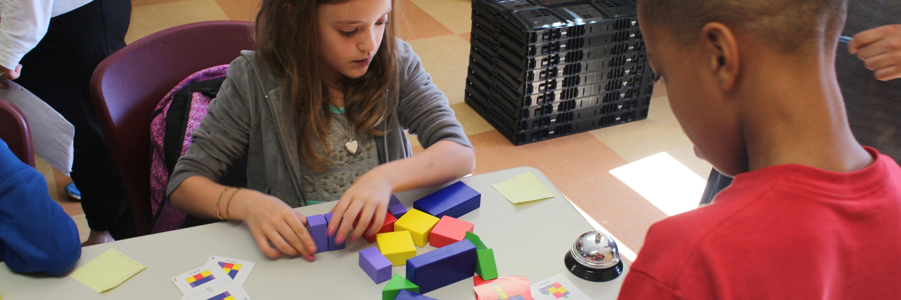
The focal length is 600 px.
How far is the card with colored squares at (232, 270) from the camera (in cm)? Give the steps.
Endpoints: (210, 256), (247, 277)
Physical size ~ 6.8 cm
Size in the image = sqrt((247 - 210)**2 + (277 - 256)**2) = 43 px
Depth = focal length * physical size / size in the image = 600 * 6.8 / 43 = 94.9 cm
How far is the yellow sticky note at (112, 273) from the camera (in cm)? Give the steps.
Endpoints: (69, 275), (146, 267)
Physical size ~ 12.0 cm
Size in the image = sqrt((146 - 69)**2 + (275 - 267)**2) = 77 px
Depth = focal length * physical size / size in the image = 600 * 12.0 / 77 = 93.5 cm
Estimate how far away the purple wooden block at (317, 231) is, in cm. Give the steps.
Endpoints: (315, 214), (320, 252)
Physical size ~ 6.2 cm
Size in the image = sqrt((320 - 315)**2 + (252 - 214)**2) = 38 px
Depth = focal length * physical size / size in the image = 600 * 6.2 / 38 = 97.9 cm
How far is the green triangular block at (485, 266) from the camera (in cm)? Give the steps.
Endpoints: (482, 249), (488, 280)
Physical size ~ 4.9 cm
Size in the image = sqrt((488 - 482)**2 + (280 - 249)**2) = 32 px
Depth = focal length * physical size / size in the image = 600 * 4.9 / 32 = 91.9 cm
